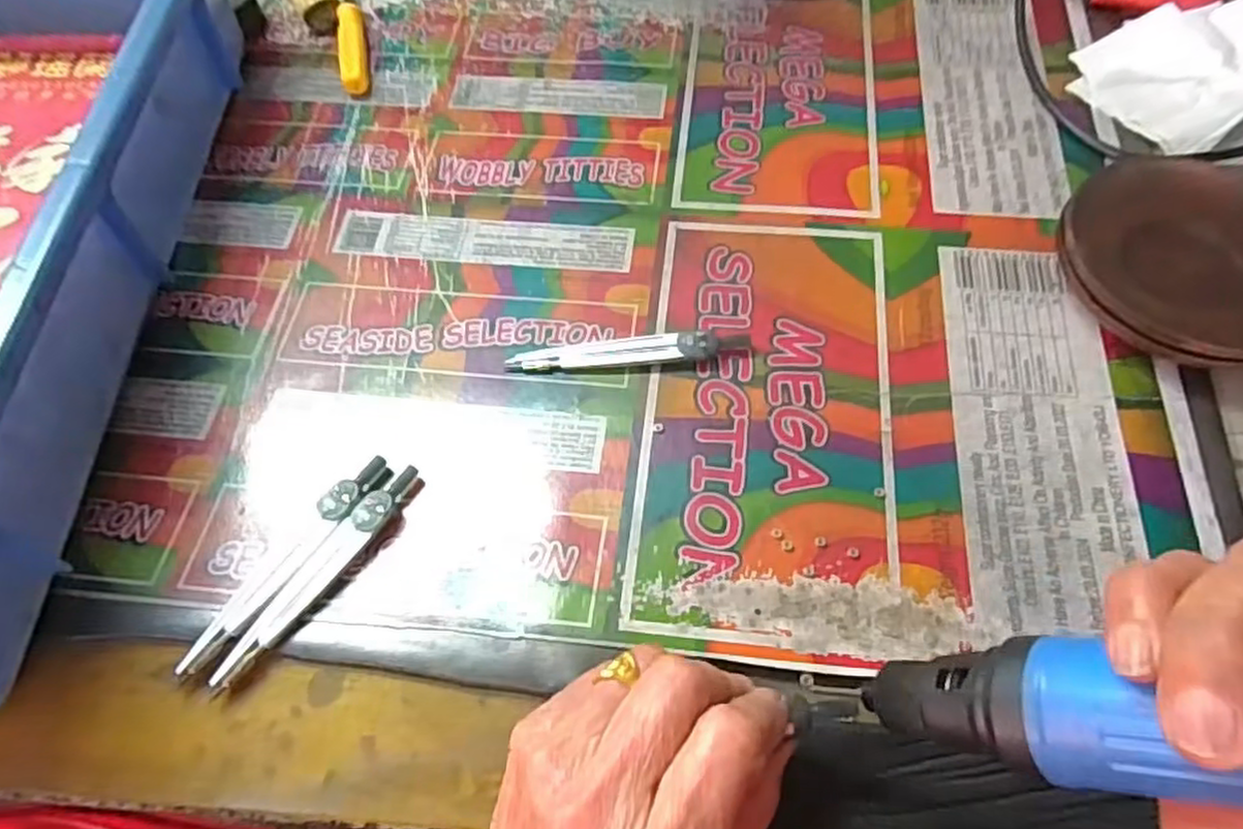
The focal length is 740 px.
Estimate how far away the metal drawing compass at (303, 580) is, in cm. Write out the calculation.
Edges: (417, 471), (212, 692)
Real size ≈ 12.1 cm
Size in pixels = sqrt((417 - 212)^2 + (692 - 471)^2) = 301 px
Depth = focal length * real size / size in pixels = 740 * 12.1 / 301 = 29.7 cm
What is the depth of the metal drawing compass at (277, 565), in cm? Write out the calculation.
Edges: (383, 456), (176, 680)
Real size ≈ 12.2 cm
Size in pixels = sqrt((383 - 176)^2 + (680 - 456)^2) = 305 px
Depth = focal length * real size / size in pixels = 740 * 12.2 / 305 = 29.6 cm
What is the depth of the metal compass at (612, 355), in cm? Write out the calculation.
Edges: (505, 363), (748, 344)
Real size ≈ 11.3 cm
Size in pixels = sqrt((748 - 505)^2 + (363 - 344)^2) = 244 px
Depth = focal length * real size / size in pixels = 740 * 11.3 / 244 = 34.3 cm
